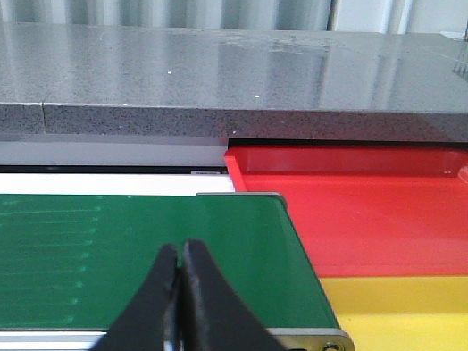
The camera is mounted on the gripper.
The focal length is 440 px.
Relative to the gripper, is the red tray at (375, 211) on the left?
no

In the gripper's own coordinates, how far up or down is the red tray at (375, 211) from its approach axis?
down: 15.7 cm

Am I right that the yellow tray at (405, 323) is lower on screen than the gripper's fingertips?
yes

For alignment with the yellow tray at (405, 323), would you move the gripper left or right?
right

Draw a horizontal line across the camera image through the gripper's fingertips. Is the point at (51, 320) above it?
no

